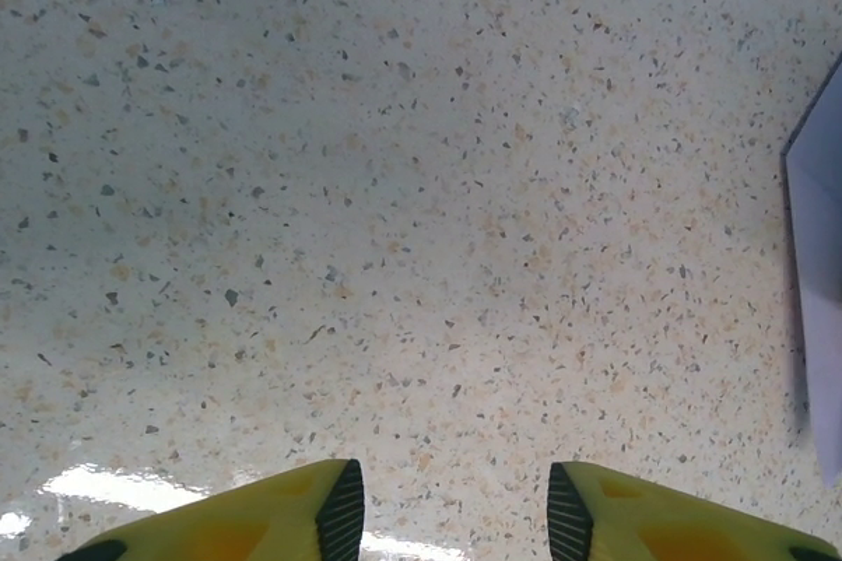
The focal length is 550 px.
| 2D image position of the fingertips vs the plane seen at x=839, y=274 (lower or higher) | lower |
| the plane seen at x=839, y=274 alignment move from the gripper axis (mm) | 167 to the right, 29 down |
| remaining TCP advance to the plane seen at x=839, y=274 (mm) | 147 |
